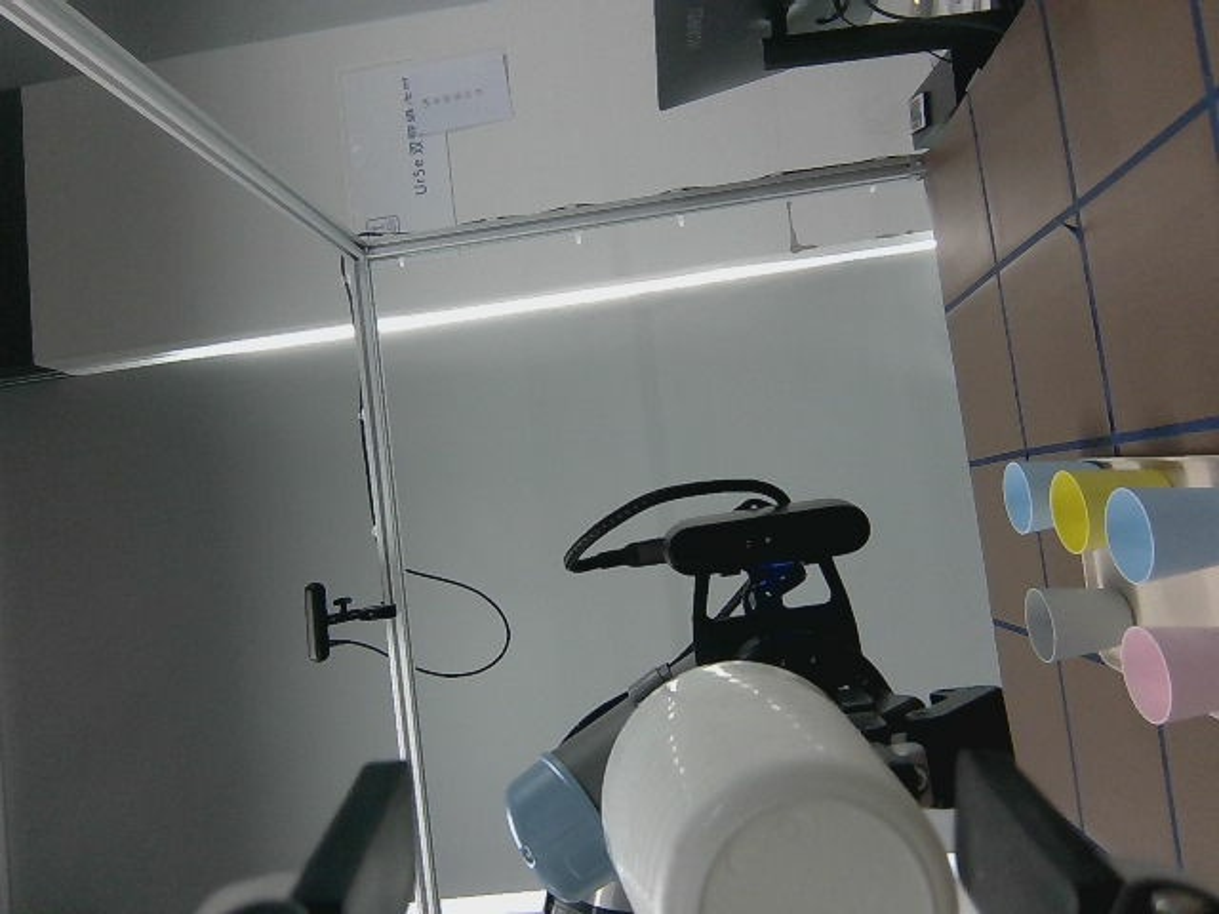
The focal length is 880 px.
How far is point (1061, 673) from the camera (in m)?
1.09
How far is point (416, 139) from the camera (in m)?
2.59
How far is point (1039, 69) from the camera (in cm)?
92.7
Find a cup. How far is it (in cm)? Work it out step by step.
Position in the image: (1069, 619)
Opposite edges: (1079, 589), (1079, 655)
Size in pixels = 655 - 589 = 66 px
Physical size: about 6.6 cm
Distance = focal length * physical size / size in pixels = 880 * 6.6 / 66 = 88.0 cm
